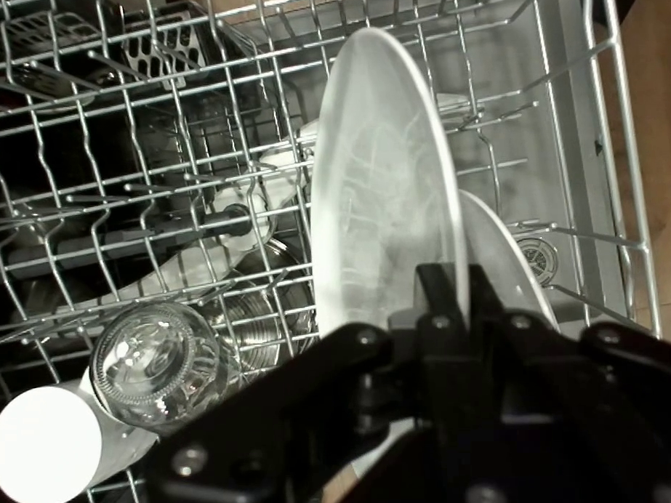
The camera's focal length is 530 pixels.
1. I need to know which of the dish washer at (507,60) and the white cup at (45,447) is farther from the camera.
The dish washer.
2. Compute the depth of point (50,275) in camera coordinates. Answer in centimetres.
Approximately 47 centimetres.
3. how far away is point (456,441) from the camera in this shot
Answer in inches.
Approximately 3 inches.
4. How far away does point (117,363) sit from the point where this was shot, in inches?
Approximately 13 inches.
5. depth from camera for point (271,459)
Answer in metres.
Approximately 0.09 metres.
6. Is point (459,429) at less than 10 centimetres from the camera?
Yes.
